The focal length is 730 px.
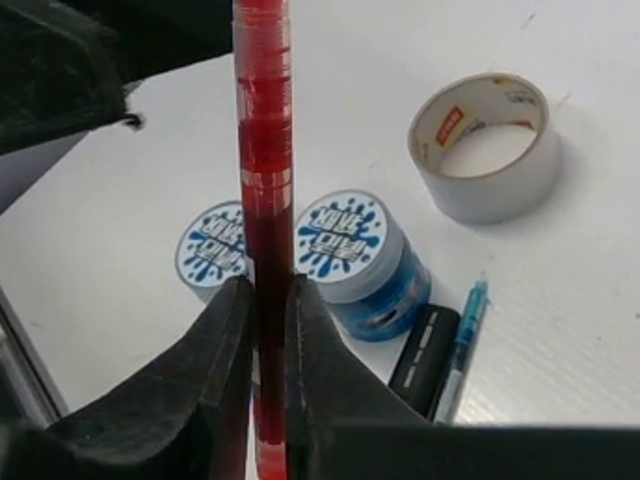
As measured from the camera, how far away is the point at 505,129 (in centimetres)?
48.3

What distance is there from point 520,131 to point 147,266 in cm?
28.8

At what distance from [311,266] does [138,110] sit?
347mm

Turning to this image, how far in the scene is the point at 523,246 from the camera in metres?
0.432

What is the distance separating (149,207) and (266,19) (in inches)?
19.41

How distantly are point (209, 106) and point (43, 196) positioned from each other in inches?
7.05

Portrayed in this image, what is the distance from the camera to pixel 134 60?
16.1cm

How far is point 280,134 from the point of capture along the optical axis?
0.127 meters

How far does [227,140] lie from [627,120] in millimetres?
304

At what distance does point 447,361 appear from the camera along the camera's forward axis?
1.334 ft

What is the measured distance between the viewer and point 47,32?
0.310 feet

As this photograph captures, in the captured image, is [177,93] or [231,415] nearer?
[231,415]

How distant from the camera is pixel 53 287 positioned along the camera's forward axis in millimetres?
588

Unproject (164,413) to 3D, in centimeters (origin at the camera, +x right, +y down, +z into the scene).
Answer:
(-1.7, 1.9, 8.0)

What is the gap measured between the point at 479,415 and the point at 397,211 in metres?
0.150

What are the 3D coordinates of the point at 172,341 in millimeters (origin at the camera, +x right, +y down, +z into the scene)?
(-102, 70, 505)

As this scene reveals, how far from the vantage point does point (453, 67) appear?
53.5cm

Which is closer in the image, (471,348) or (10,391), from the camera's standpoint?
(471,348)

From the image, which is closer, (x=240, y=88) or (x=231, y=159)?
(x=240, y=88)

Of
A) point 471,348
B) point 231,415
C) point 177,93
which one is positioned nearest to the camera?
point 231,415

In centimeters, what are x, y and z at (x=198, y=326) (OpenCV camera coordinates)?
(-1.9, 1.3, 11.4)

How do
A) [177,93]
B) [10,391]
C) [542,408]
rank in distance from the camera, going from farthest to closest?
[177,93]
[10,391]
[542,408]

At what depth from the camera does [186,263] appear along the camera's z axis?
0.439 m
